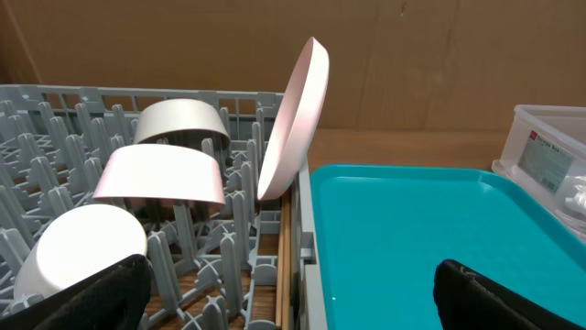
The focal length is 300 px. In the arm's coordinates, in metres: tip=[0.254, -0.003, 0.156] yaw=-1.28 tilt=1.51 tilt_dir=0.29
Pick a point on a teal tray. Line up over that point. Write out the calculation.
Teal tray: at (406, 218)
Going straight down, the gripper lands: below the picture
Error right in the picture ≈ 0.149 m
Error up in the picture ≈ 0.227 m
Picture right, in the arm's axes = (cos(yaw), sin(yaw)) = (cos(-1.28), sin(-1.28)) = (0.287, -0.958)
Picture up, in the arm's axes = (-sin(yaw), cos(yaw)) = (0.958, 0.287)
Move = error right * picture right + error up * picture up = 0.149 * (0.287, -0.958) + 0.227 * (0.958, 0.287) = (0.260, -0.078) m
Target = tip + move = (0.254, -0.003) + (0.260, -0.078) = (0.514, -0.081) m
Distance to move = sqrt(0.260^2 + (-0.078)^2) = 0.271 m
Lined up before moving (within 0.02 m)? 0.271 >= 0.02, so no
